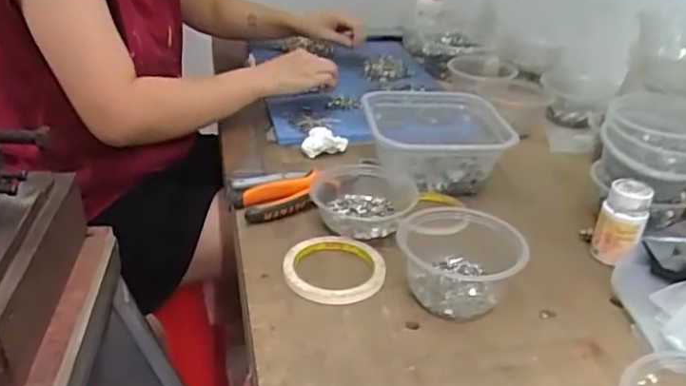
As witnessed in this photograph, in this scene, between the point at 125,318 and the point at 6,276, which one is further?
the point at 125,318

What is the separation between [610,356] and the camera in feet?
1.632

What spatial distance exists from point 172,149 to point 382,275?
0.484 m

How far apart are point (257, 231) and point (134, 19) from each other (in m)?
0.409

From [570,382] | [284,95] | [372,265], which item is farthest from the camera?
[284,95]

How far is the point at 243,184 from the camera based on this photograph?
27.56 inches

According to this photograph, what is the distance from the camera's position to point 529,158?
815mm

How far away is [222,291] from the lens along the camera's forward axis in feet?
3.509

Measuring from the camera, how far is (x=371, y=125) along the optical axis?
807mm

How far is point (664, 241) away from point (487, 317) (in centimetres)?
24.0

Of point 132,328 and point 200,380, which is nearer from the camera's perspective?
point 132,328

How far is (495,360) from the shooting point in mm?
491

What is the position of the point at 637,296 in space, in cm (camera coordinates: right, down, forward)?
(27.8, 9.7, 55.6)

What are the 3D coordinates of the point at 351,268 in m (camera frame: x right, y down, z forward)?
(0.008, 0.073, 0.579)

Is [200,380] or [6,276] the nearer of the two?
[6,276]

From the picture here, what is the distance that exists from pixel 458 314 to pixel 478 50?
66.5 centimetres

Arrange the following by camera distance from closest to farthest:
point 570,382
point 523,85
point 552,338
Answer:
1. point 570,382
2. point 552,338
3. point 523,85

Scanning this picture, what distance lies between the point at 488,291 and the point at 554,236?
6.13 inches

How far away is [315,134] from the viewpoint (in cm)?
79.4

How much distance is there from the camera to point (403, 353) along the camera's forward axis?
493mm

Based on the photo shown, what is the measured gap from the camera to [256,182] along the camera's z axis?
0.694m

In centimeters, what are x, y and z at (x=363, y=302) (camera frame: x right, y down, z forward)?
(1.9, 9.9, 54.0)

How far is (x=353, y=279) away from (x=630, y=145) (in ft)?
1.076
